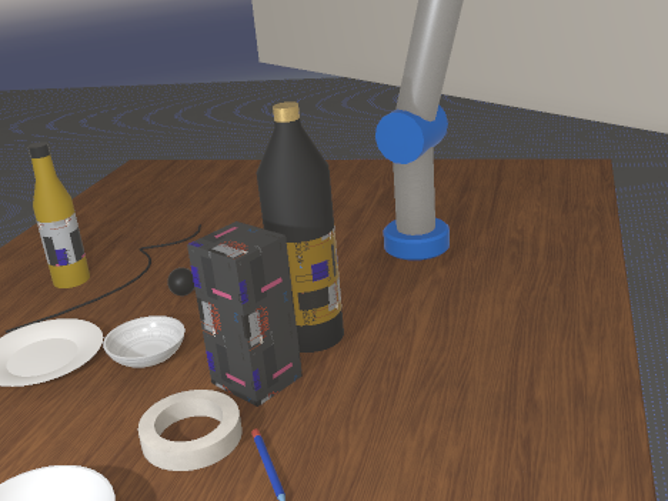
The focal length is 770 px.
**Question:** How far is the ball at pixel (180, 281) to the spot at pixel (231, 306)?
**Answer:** approximately 0.311 meters

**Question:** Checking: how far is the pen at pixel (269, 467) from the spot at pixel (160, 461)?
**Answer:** approximately 0.117 meters

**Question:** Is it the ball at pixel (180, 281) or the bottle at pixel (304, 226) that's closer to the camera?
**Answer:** the bottle

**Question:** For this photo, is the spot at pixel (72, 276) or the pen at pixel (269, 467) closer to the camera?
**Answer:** the pen at pixel (269, 467)

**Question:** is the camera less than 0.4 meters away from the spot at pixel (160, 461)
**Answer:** nope

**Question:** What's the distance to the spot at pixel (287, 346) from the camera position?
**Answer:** approximately 0.909 meters

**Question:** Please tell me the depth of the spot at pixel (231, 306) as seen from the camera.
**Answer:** approximately 0.850 meters

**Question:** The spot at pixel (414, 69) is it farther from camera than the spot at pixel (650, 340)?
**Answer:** nope

